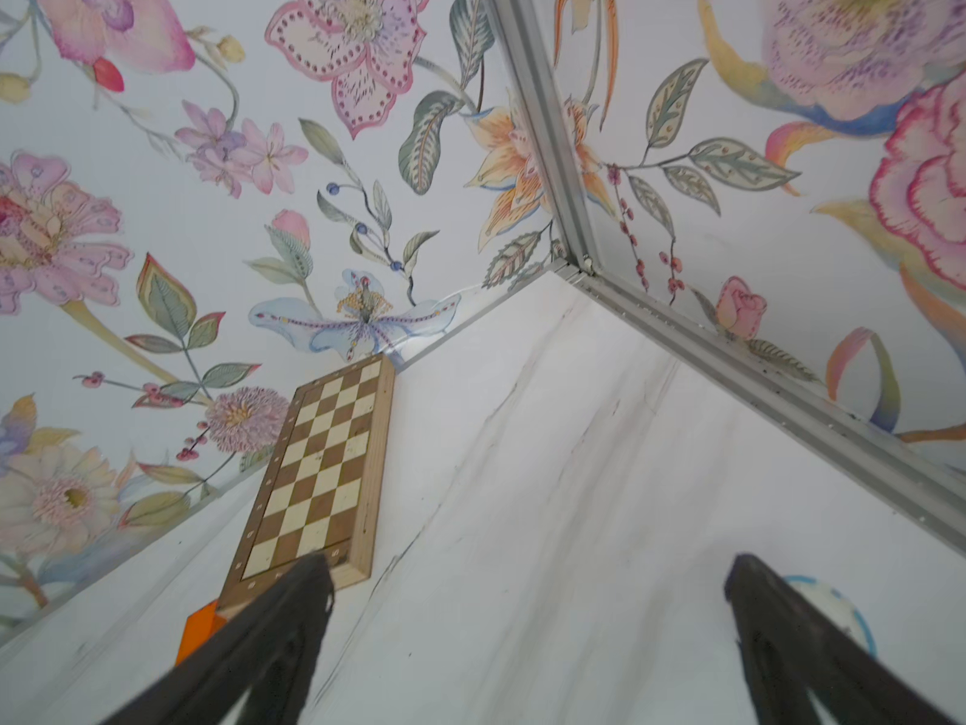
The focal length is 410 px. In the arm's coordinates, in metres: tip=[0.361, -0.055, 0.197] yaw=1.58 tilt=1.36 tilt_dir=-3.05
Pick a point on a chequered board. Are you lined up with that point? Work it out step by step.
Chequered board: pixel (318, 480)
Going straight down, the gripper lands: below the image
Gap right in the image ≈ -0.260 m
Gap up in the image ≈ 0.177 m
Image right, in the arm's axes = (cos(yaw), sin(yaw)) = (cos(1.58), sin(1.58)) = (-0.009, 1.000)
Image up, in the arm's axes = (-sin(yaw), cos(yaw)) = (-1.000, -0.009)
Move = gap right × image right + gap up × image up = -0.260 × (-0.009, 1.000) + 0.177 × (-1.000, -0.009) = (-0.175, -0.262) m
Target = tip + move = (0.361, -0.055) + (-0.175, -0.262) = (0.186, -0.317) m
Length of the move = √((-0.175)² + (-0.262)²) = 0.315 m
Lined up (within 0.02 m)? 0.315 ≥ 0.02, so no
